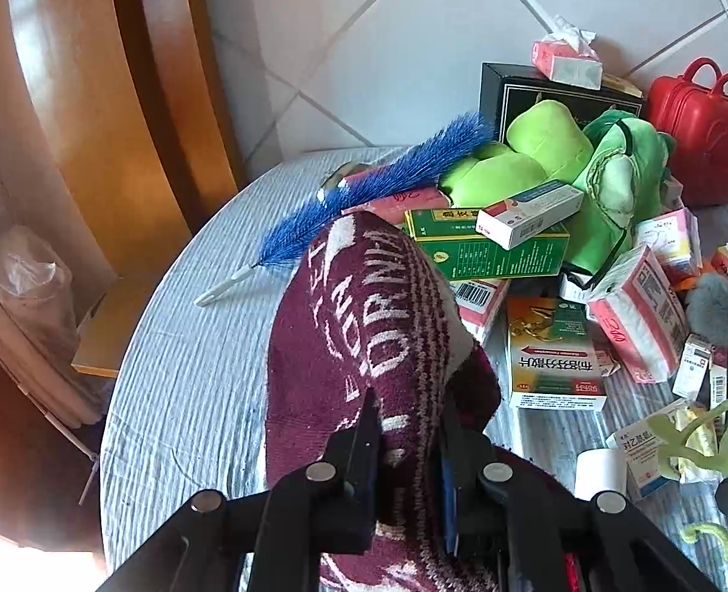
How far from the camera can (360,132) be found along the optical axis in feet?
2.283

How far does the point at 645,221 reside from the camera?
1.107ft

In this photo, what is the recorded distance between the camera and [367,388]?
0.110 m

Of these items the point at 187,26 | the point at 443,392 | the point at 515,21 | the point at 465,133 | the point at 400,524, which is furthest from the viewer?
the point at 515,21

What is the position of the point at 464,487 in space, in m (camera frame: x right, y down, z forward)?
(0.021, 0.042, 0.071)

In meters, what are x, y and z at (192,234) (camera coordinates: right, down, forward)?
(-0.366, -0.131, 0.726)

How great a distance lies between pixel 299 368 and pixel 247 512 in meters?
0.088

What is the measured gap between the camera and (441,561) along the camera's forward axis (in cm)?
7.6

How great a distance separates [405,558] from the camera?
7.8cm

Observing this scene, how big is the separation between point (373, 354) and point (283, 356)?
0.070 meters

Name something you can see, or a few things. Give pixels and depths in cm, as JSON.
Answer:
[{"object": "pale blue ribbed cloth", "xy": [187, 381], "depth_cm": 38.1}, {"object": "small tissue pack", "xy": [566, 58], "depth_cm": 40.2}, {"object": "blue feather duster", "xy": [369, 192], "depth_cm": 41.5}, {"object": "orange-green medicine box", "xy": [551, 351], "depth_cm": 30.5}, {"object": "black box", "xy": [551, 88], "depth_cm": 45.7}, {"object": "maroon knit sock", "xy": [369, 331], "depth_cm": 11.8}]

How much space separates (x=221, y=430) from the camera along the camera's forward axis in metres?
0.337

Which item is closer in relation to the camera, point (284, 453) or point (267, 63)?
point (284, 453)

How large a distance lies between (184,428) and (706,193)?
2.964 feet

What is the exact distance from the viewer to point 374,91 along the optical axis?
63.0 cm

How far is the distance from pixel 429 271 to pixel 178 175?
68.3cm

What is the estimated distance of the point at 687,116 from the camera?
0.378m

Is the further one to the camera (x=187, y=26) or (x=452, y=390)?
(x=187, y=26)
